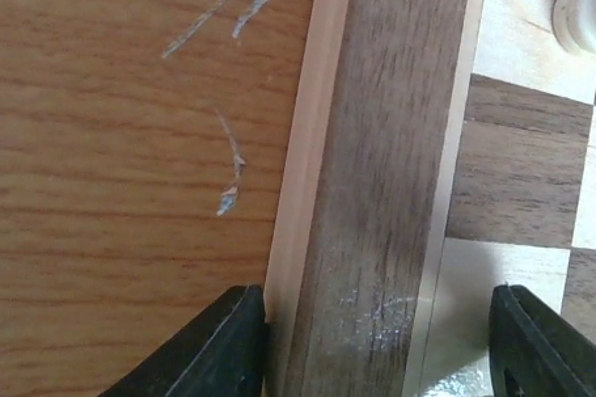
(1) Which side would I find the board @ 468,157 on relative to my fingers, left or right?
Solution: right
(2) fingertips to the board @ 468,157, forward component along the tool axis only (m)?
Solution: ~0.014 m
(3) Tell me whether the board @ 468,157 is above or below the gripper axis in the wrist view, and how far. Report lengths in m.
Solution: up by 0.026 m
